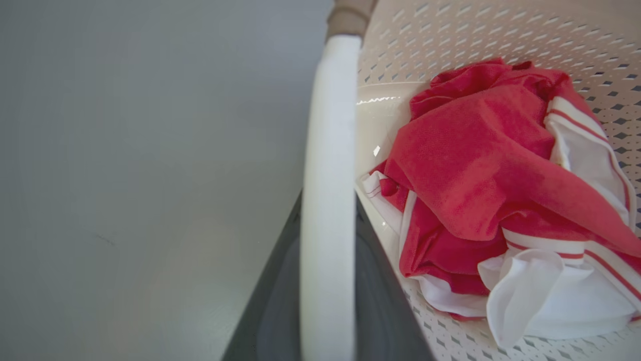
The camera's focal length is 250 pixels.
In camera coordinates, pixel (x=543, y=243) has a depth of 0.132 m.
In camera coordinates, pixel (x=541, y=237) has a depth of 0.133 m.
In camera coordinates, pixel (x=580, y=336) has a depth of 0.131 m.
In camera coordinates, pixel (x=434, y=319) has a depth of 0.160 m.
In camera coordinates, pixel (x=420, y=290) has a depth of 0.173 m.
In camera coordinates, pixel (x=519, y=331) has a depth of 0.132 m.
